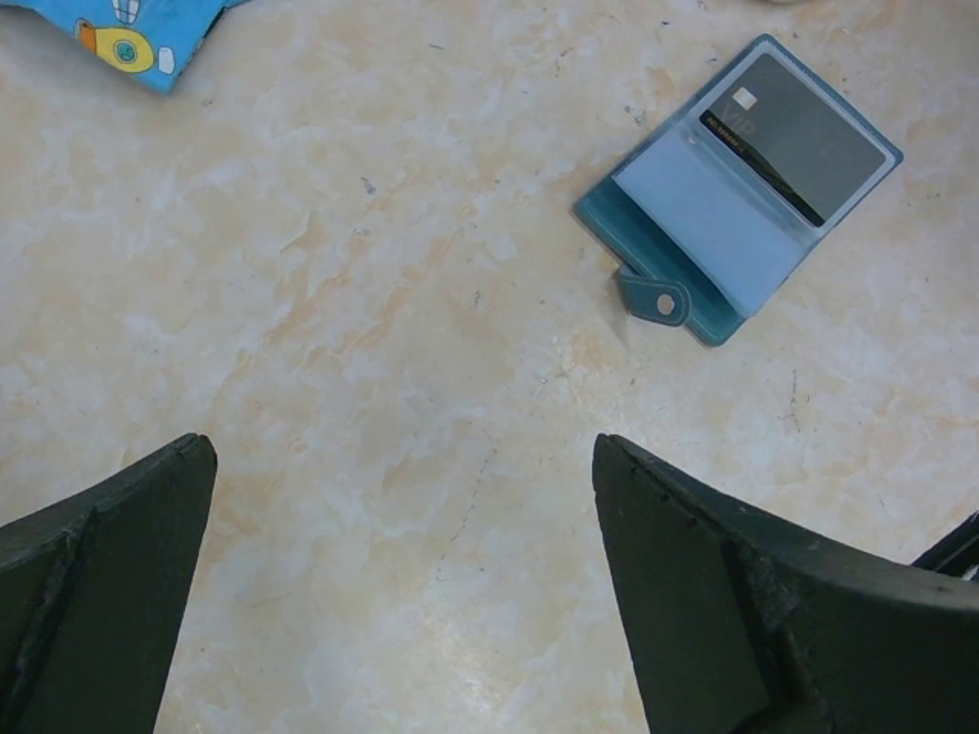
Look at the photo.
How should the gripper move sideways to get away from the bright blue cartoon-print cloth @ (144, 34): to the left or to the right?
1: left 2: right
2

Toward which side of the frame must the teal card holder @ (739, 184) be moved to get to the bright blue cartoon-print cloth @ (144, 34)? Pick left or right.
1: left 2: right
1

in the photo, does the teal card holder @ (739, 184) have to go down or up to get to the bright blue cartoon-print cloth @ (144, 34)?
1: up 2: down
1

